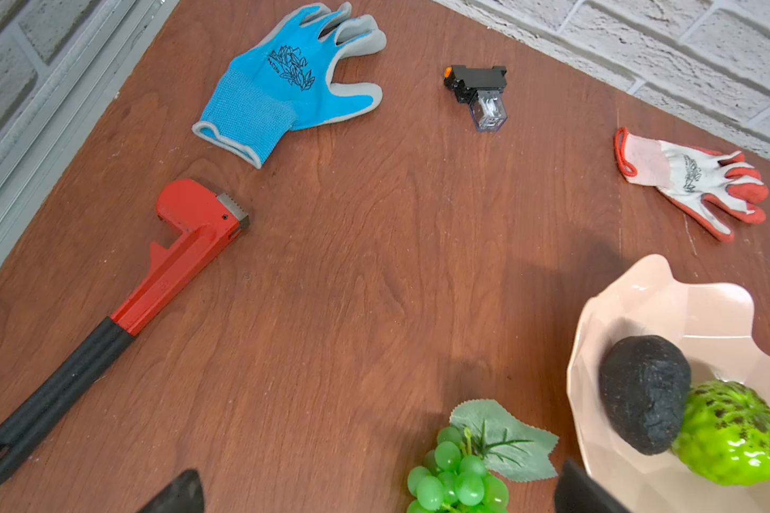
Q1. If this photo were mirrored by mistake, on which side of the leaf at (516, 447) would the dark bumpy avocado-like fruit at (643, 369) appear, left or right?
A) left B) right
A1. A)

Q2. In the camera image, does the leaf fail to be on the gripper's right?
A) yes B) no
A2. B)

Q3. Suppose the planner flips the frame vertically. Which side, right or left, holds the dark bumpy avocado-like fruit at (643, 369)?
A) right B) left
A3. A)

